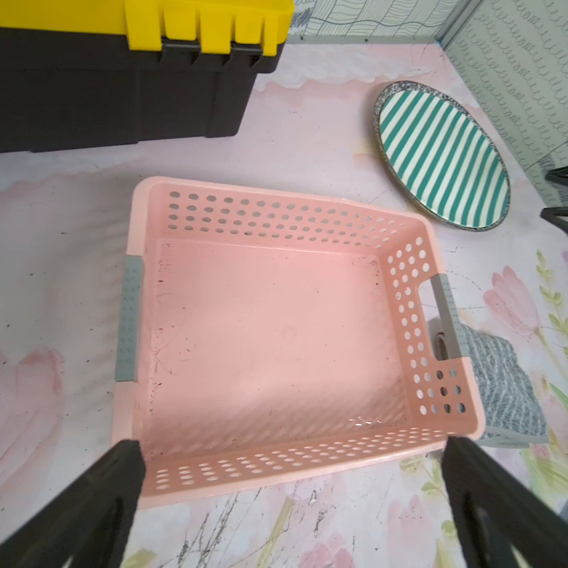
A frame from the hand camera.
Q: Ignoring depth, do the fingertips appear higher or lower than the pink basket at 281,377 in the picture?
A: lower
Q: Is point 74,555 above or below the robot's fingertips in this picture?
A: below
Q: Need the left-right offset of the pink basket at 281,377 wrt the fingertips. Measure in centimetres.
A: left: 1.1cm
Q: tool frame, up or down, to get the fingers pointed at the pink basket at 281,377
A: down
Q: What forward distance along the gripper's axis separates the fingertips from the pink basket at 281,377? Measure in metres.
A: about 0.176m
